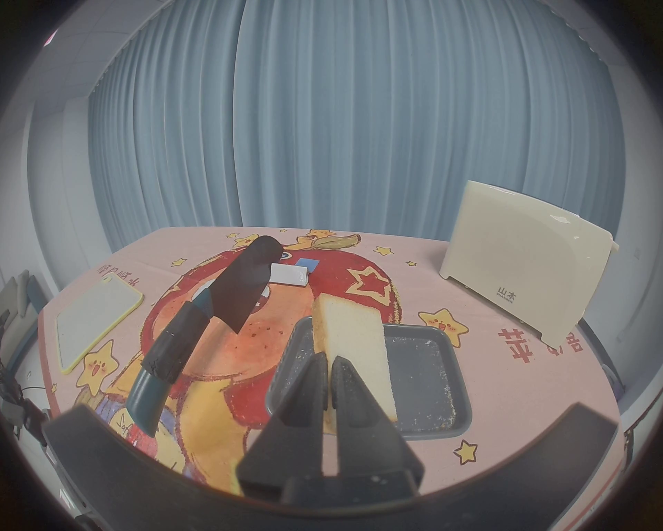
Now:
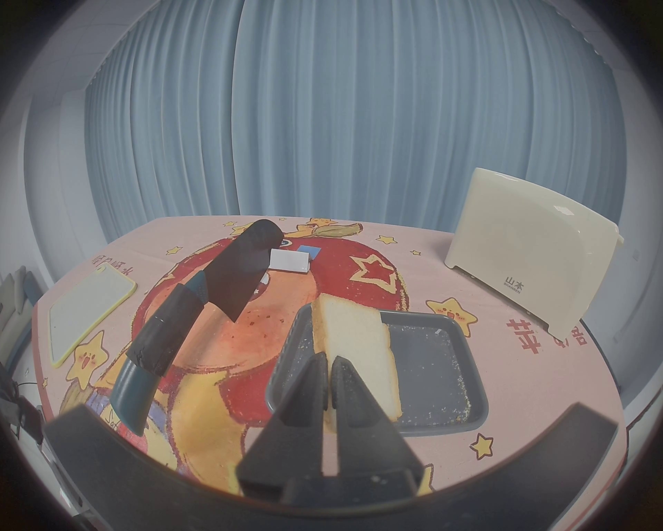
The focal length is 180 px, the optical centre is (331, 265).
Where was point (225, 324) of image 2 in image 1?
[228, 335]
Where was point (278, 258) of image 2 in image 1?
[278, 271]
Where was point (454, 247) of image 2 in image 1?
[448, 257]
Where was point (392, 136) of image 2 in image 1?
[390, 145]
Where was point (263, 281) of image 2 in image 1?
[264, 294]
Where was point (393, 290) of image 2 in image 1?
[386, 302]
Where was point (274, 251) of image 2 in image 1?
[274, 265]
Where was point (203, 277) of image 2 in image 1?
[208, 294]
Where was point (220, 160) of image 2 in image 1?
[222, 171]
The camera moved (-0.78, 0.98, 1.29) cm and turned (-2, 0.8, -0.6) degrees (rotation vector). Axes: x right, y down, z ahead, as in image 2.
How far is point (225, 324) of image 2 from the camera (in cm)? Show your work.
In image 1: (228, 335)
Lens distortion: too large to triangulate
Estimated depth ~ 16.0 cm
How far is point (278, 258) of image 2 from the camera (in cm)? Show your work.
In image 1: (278, 271)
Lens distortion: small
Without the rotation = (278, 271) rotated by (2, -0.8, 0.6) degrees = (275, 264)
Disparity in y = 264 - 258 = 6 px, too small to triangulate
Estimated depth ~ 23.7 cm
